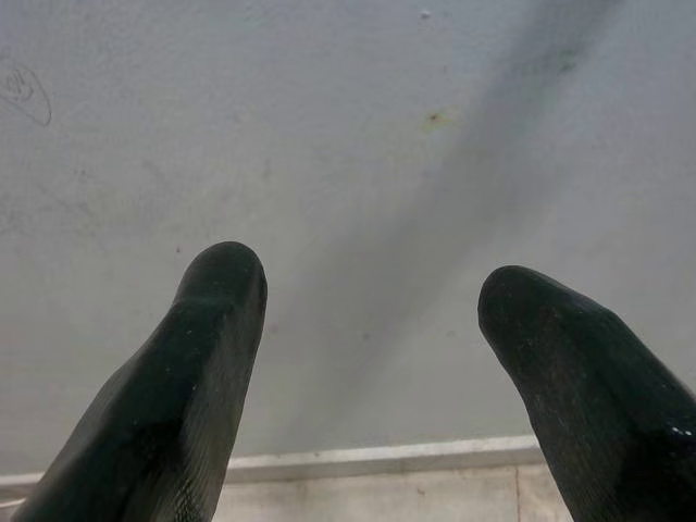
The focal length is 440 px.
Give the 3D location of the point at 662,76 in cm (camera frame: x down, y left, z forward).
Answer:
(-11.2, -18.9, 26.1)

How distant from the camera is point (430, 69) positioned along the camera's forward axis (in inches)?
10.00

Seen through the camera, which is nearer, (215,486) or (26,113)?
(215,486)

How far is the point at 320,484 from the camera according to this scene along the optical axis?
723 mm

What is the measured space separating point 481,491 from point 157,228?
65.3 cm

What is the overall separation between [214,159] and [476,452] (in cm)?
60.9

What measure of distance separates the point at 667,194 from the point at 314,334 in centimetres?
31.7

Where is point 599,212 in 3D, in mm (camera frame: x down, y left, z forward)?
(-38, -193, 335)

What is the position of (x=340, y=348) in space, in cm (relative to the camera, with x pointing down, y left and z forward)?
(8.9, 0.9, 45.2)

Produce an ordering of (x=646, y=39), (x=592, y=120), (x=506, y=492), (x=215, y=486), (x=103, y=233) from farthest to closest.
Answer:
1. (x=506, y=492)
2. (x=103, y=233)
3. (x=592, y=120)
4. (x=646, y=39)
5. (x=215, y=486)

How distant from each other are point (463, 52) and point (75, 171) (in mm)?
262

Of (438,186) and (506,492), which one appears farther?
(506,492)

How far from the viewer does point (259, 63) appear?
9.80 inches

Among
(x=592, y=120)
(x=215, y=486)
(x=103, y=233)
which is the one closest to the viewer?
(x=215, y=486)

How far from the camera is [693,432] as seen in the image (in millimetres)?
56

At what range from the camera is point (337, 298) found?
1.290ft

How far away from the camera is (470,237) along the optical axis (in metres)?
0.35

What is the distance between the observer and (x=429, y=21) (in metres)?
0.24

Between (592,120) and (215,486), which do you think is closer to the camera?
(215,486)

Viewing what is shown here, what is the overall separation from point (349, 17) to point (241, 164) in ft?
0.38

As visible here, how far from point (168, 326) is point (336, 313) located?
343 mm

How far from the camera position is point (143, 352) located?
0.06 m

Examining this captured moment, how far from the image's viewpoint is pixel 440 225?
1.111ft
